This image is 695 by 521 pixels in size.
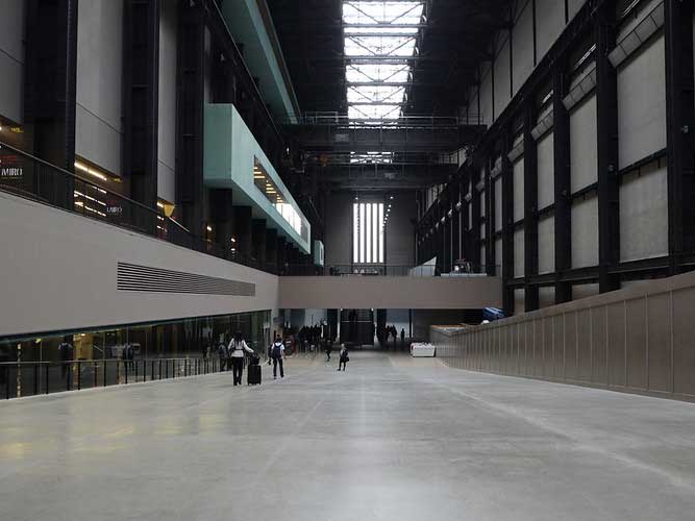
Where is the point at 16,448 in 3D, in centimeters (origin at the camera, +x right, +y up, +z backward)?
(-355, -202, -711)

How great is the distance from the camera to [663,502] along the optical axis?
4818 millimetres

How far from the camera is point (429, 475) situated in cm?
570

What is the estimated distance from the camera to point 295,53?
48.0 meters

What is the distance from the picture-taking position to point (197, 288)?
2549cm

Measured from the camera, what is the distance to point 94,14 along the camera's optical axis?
21.3 metres

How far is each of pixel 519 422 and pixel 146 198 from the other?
1843 cm

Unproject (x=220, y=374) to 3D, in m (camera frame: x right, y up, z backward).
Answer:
(-4.94, -4.44, -25.56)

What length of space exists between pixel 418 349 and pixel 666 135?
1059 inches

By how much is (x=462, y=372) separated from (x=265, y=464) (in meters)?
23.9

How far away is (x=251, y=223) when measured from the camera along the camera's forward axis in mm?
42001

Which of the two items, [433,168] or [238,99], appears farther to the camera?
[433,168]

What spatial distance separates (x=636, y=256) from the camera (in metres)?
24.5

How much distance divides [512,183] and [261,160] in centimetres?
1662

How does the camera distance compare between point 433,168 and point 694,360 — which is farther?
point 433,168

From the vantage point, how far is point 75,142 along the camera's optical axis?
1883cm

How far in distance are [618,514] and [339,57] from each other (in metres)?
43.7

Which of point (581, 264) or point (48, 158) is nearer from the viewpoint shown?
point (48, 158)

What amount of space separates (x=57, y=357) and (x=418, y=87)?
44.2 meters

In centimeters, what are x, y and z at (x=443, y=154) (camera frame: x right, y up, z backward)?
(976, 1076, -6619)

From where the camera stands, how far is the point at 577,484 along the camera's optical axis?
17.5 feet

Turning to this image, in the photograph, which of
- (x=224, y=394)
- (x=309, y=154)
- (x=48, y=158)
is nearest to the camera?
(x=224, y=394)

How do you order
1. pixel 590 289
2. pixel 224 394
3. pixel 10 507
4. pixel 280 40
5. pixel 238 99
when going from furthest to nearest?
pixel 280 40 → pixel 238 99 → pixel 590 289 → pixel 224 394 → pixel 10 507
